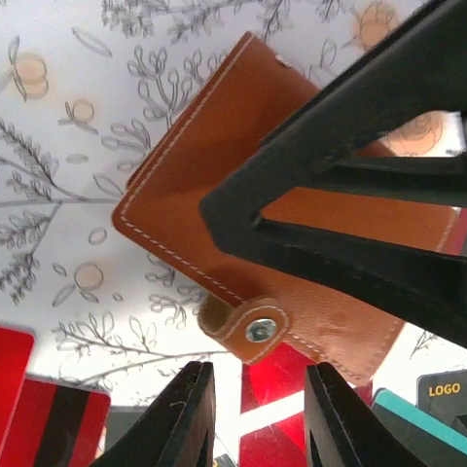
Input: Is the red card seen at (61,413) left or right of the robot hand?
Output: Left
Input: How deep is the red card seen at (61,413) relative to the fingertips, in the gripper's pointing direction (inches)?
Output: 1.1 in
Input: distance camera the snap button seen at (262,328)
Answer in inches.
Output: 5.2 in
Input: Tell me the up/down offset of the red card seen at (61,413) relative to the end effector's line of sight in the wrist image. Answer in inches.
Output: Down 1.6 in
